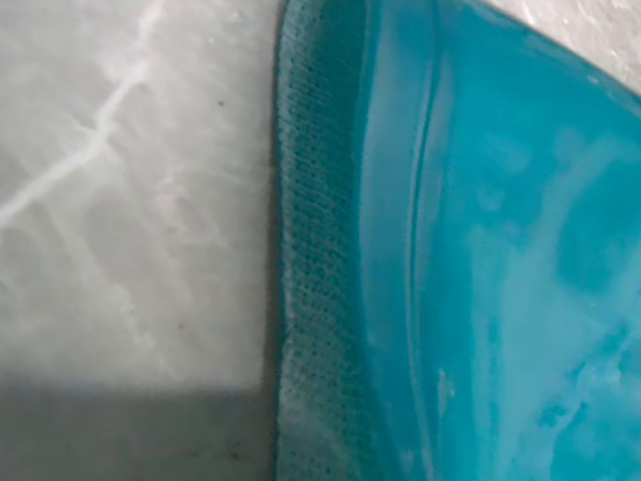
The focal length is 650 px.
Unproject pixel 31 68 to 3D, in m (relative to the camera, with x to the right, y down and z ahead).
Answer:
(-0.039, -0.023, 0.100)

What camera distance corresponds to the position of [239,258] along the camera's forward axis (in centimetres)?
11.3

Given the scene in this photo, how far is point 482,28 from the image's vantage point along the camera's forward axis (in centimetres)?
11.8

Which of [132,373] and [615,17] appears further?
[615,17]

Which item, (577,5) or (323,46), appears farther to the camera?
(577,5)

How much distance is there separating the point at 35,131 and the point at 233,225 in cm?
3.1

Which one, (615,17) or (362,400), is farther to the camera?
(615,17)

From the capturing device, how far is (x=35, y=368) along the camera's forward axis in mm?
96

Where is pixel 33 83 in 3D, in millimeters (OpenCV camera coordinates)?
(-39, -21, 100)

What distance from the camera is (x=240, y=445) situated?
0.11 metres

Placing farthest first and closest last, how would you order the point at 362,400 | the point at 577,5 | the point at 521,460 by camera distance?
the point at 577,5, the point at 521,460, the point at 362,400

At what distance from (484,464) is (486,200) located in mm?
44

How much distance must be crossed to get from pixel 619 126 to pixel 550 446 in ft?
0.21

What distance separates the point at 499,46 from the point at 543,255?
0.127 feet

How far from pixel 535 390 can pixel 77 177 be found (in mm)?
85

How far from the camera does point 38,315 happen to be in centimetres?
9.7

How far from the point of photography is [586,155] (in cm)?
12.7

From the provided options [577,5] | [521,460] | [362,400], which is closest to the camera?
[362,400]

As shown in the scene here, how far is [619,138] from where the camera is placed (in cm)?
13.3

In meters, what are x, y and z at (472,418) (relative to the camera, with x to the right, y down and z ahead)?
(0.027, 0.029, 0.112)

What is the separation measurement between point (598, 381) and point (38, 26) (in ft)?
0.37

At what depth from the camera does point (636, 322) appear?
131 mm

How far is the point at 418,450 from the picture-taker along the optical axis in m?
0.09
